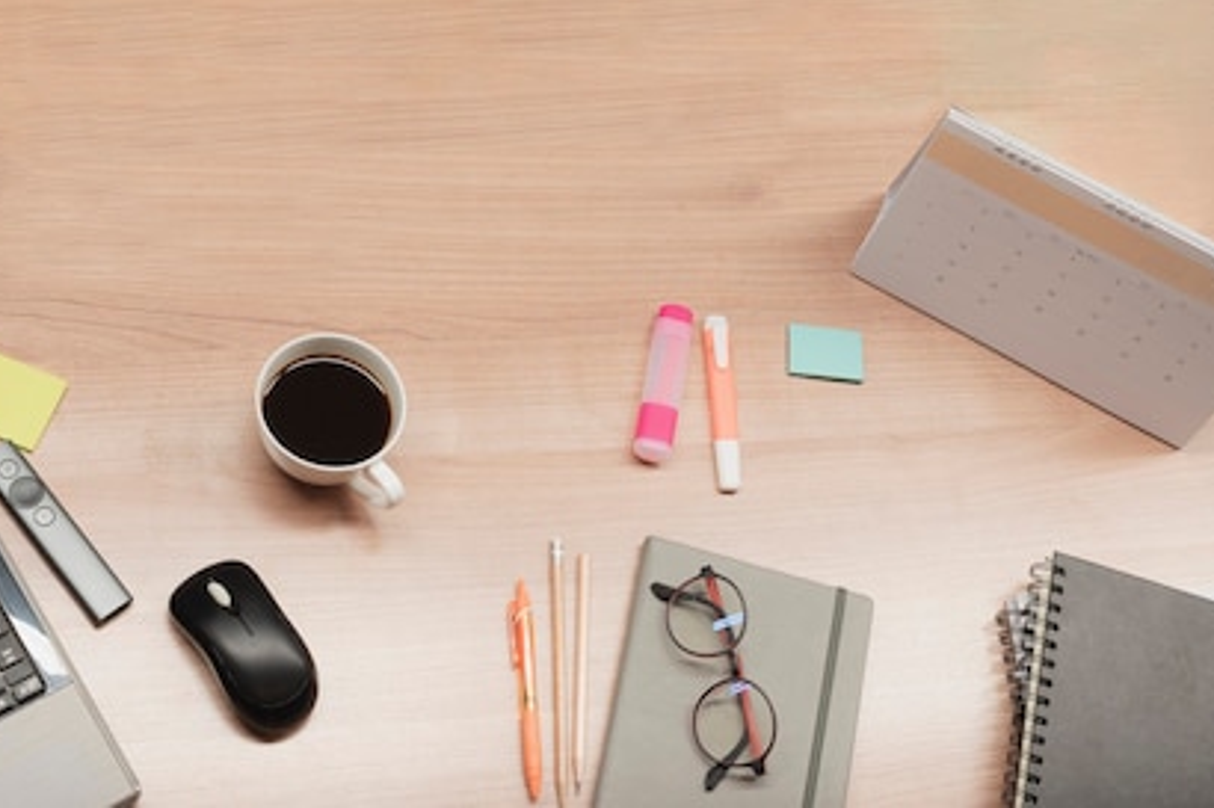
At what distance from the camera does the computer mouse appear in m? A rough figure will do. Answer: Around 1.4 m.
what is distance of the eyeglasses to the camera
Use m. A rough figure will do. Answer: Around 1.5 m.
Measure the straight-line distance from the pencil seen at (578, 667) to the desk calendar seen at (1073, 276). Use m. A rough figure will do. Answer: Around 0.4 m.
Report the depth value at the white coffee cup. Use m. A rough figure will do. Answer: Around 1.5 m.
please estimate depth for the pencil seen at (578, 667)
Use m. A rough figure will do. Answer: Around 1.5 m.
